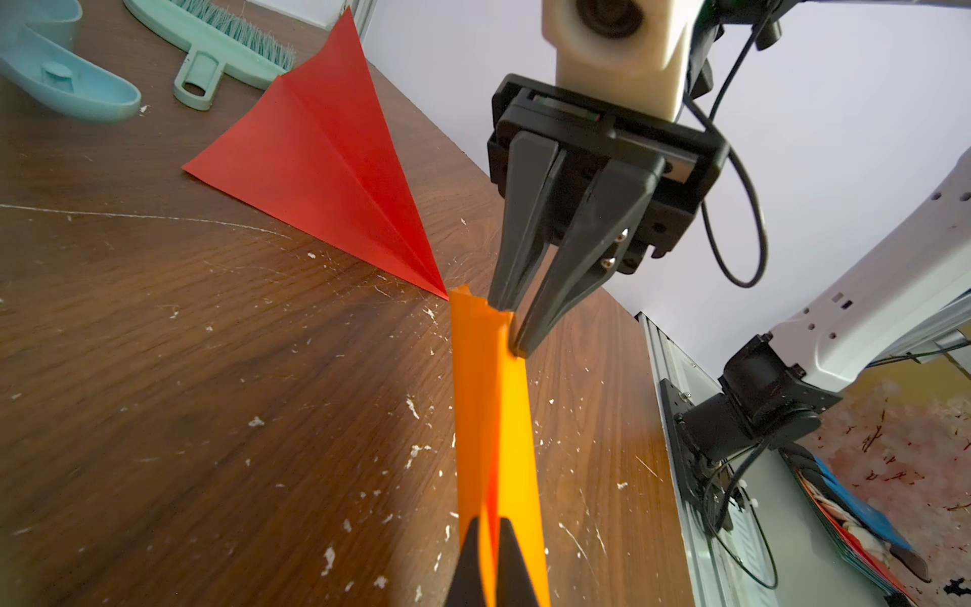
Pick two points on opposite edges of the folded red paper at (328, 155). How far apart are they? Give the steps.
Actual span ≈ 22.1 cm
Edge pixels: (266, 90), (439, 271)
Span in pixels = √((439 - 266)² + (271 - 90)²) = 250 px
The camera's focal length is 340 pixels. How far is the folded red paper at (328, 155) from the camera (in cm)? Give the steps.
Distance from the camera = focal length · actual span / span in pixels = 340 · 22.1 / 250 = 30.1 cm
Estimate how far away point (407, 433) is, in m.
0.195
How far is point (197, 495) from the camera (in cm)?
12.6
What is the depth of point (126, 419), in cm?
12.7
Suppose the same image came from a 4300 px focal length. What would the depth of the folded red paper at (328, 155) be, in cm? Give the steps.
Distance from the camera = focal length · actual span / span in pixels = 4300 · 22.1 / 250 = 380.1 cm
